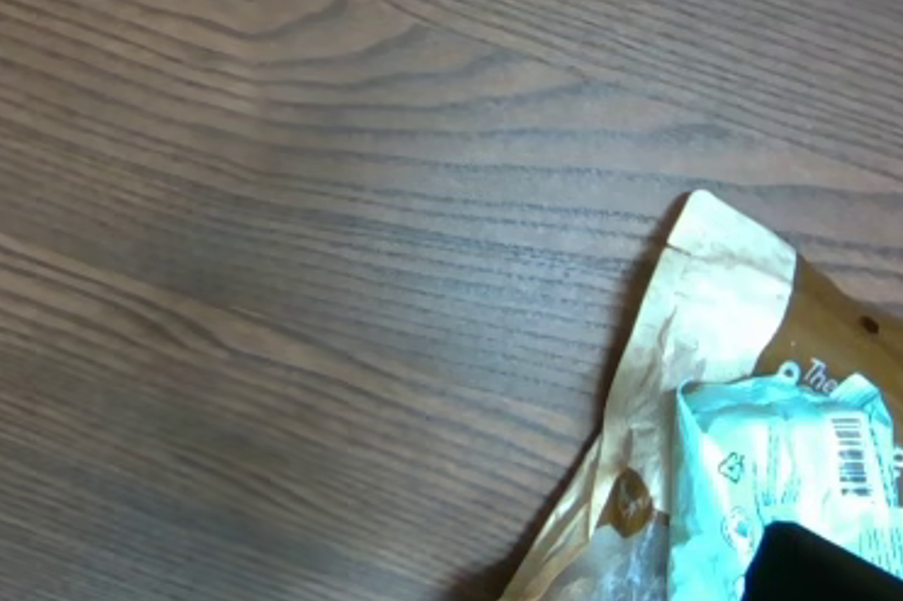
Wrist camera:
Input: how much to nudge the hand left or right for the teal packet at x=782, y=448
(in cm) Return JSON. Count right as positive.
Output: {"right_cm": 13.1}
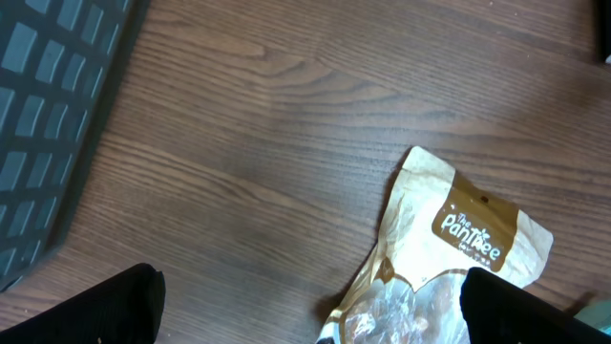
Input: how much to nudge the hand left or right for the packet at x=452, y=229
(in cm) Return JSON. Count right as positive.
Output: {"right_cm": 12.3}
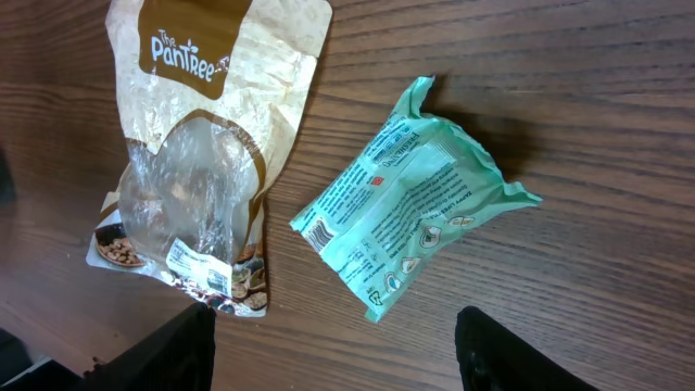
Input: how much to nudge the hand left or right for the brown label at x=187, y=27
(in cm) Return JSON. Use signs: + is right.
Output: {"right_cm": -8.7}
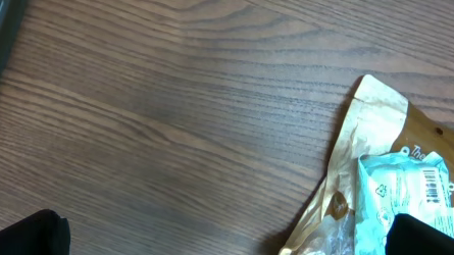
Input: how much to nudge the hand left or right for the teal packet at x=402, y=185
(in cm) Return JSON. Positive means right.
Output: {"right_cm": 13.1}
